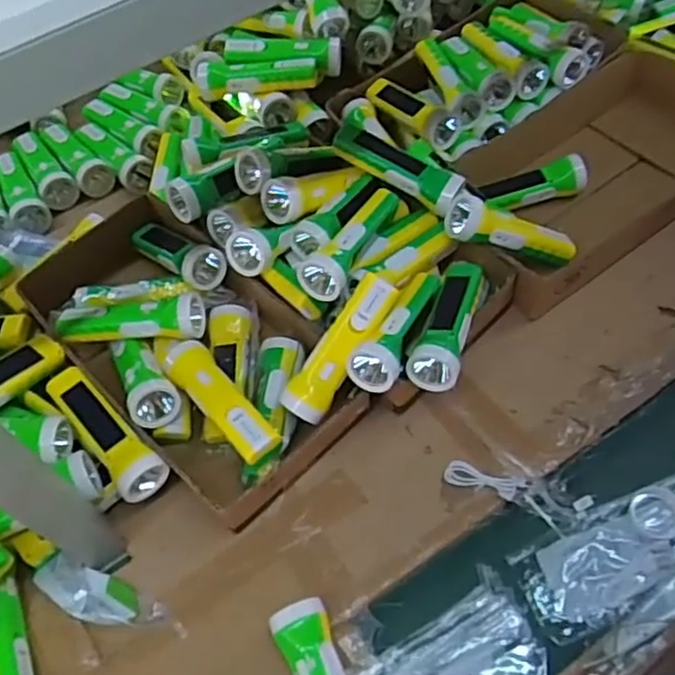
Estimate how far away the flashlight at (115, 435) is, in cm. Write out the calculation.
Edge pixels: (51, 378), (156, 493)
Real span ~ 17.0 cm
Span in the image = sqrt((156 - 51)**2 + (493 - 378)**2) = 156 px
Focal length ~ 690 px
Depth = focal length * real span / span in the image = 690 * 17.0 / 156 = 75.2 cm
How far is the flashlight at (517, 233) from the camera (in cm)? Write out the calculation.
Edge pixels: (448, 209), (569, 262)
Real span ~ 16.3 cm
Span in the image = sqrt((569 - 448)**2 + (262 - 209)**2) = 132 px
Depth = focal length * real span / span in the image = 690 * 16.3 / 132 = 85.2 cm
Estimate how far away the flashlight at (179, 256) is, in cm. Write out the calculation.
Edge pixels: (139, 228), (222, 282)
Real span ~ 13.2 cm
Span in the image = sqrt((222 - 139)**2 + (282 - 228)**2) = 99 px
Depth = focal length * real span / span in the image = 690 * 13.2 / 99 = 92.0 cm
